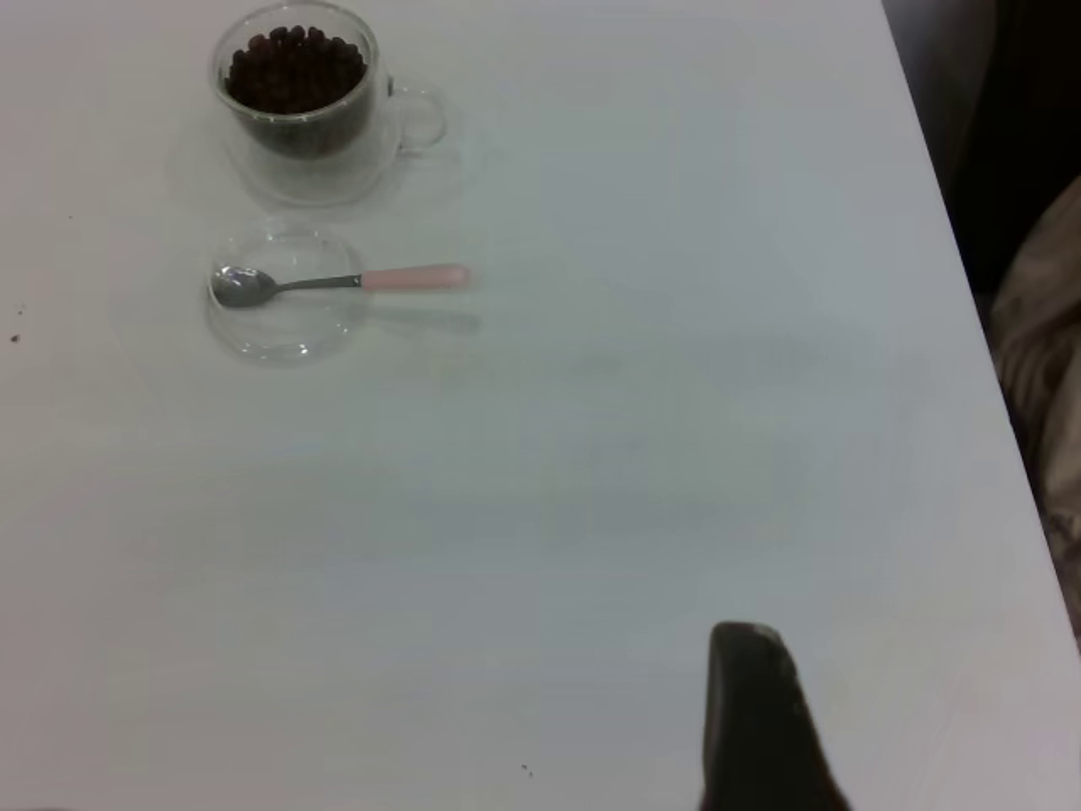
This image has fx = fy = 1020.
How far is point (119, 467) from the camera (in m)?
0.508
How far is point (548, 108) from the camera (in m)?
0.622
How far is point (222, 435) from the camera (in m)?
0.517
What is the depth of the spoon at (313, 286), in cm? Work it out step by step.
Real size ≈ 13.5 cm
Endpoints: (211, 287), (463, 285)
Apparent size = √((463 - 211)² + (287 - 285)²) = 252 px
Distance from the camera = focal length · real size / apparent size = 1020 · 13.5 / 252 = 54.6 cm
